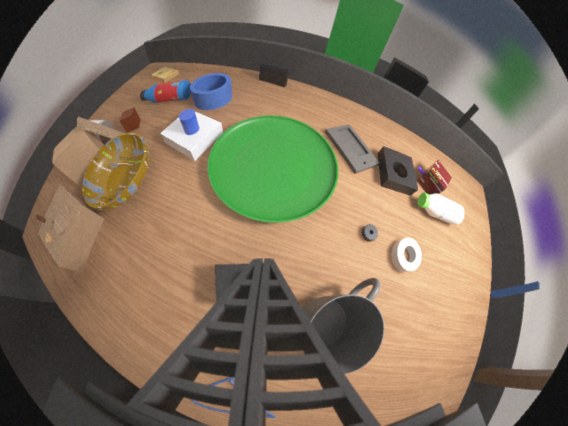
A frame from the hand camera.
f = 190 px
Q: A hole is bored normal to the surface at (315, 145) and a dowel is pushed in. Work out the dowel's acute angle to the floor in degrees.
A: 71 deg.
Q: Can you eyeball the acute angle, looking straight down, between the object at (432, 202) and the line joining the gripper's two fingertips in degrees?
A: 14 deg.
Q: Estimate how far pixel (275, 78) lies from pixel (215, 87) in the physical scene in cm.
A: 15.7 centimetres.
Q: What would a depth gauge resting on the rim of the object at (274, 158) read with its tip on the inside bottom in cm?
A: 1.7 centimetres.
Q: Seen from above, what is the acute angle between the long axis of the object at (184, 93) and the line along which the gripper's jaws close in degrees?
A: 4 deg.
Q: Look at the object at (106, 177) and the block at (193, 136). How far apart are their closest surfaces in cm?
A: 3.6 centimetres.
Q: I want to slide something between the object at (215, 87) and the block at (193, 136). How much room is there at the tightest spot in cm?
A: 3.4 centimetres.
